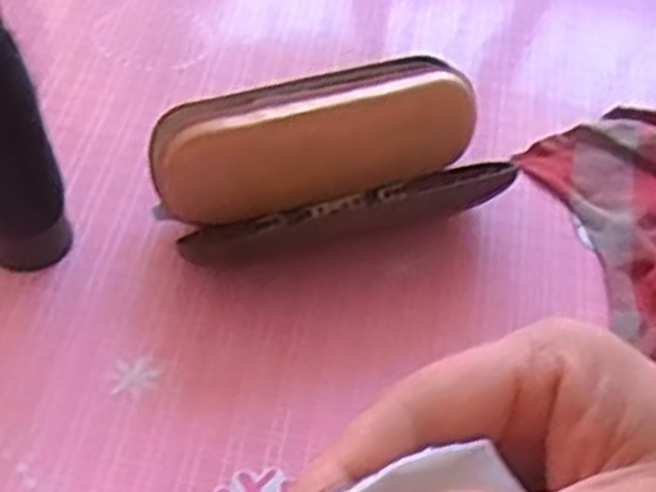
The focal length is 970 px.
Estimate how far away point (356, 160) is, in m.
0.425
